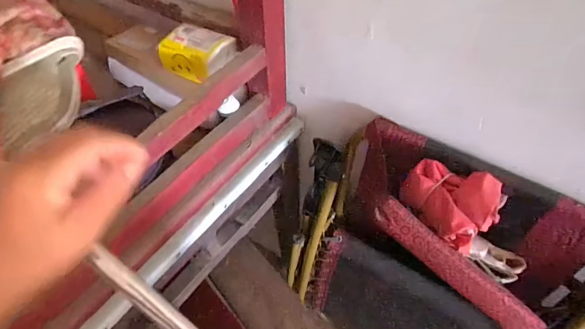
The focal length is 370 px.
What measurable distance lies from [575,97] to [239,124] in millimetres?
540

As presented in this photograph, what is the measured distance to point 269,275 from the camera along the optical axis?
106.5 centimetres

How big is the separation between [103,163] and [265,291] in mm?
881

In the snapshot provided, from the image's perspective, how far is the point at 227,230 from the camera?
0.833 meters

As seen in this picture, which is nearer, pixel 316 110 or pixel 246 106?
pixel 246 106

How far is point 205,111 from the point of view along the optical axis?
0.628 metres

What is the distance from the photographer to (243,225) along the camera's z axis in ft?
2.918

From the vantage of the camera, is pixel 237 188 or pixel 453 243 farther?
pixel 237 188

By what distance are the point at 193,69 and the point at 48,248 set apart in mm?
532

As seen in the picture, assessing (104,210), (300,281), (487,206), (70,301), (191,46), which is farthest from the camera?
(300,281)

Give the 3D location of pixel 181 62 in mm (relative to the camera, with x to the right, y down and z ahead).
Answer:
(-214, -196, 720)

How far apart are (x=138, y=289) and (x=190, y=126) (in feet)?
1.007

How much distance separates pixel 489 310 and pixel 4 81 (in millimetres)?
752

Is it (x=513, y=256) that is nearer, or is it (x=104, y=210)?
(x=104, y=210)

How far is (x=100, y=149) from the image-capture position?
0.254m

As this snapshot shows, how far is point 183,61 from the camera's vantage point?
2.349 feet

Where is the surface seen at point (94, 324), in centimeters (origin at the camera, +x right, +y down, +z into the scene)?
(-30.8, 24.9, 58.2)

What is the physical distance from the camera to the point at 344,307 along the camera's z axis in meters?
1.114

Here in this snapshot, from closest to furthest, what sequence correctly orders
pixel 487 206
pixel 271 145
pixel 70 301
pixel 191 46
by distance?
pixel 70 301, pixel 487 206, pixel 191 46, pixel 271 145

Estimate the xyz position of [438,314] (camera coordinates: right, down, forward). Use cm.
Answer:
(34.4, 35.5, 88.6)

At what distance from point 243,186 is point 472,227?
432 mm

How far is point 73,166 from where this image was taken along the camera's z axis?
9.46 inches

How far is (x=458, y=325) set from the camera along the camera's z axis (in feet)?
2.743
